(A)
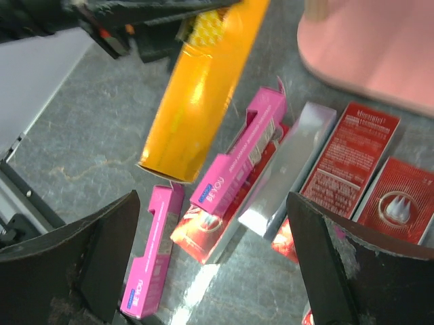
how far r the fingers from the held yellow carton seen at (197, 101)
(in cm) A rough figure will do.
The held yellow carton seen at (197, 101) is 6 centimetres away.
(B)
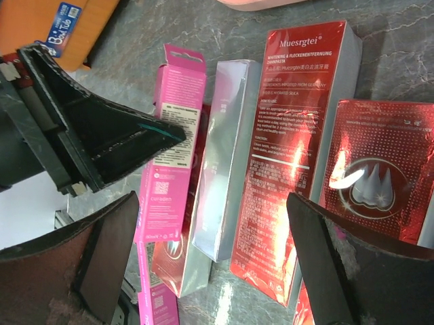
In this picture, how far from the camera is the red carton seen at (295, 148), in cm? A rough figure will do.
The red carton seen at (295, 148) sits about 18 centimetres away.
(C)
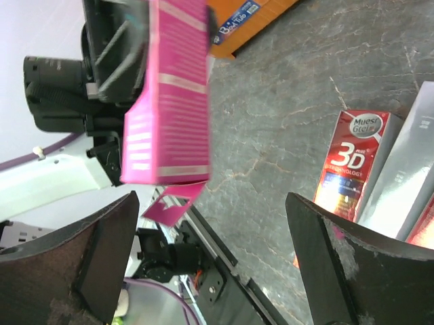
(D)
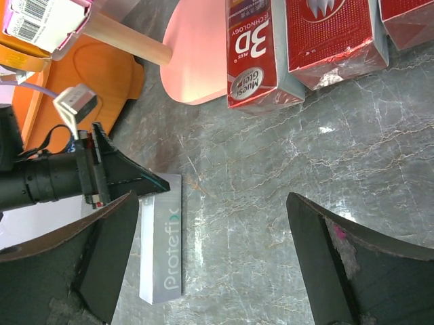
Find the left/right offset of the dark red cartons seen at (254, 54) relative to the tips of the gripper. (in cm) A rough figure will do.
Approximately 4 centimetres to the right.
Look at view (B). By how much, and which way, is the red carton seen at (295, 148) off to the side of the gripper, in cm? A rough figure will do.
I'd say 6 centimetres to the right.
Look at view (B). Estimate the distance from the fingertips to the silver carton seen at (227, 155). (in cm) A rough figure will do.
Around 7 centimetres, I'd say.
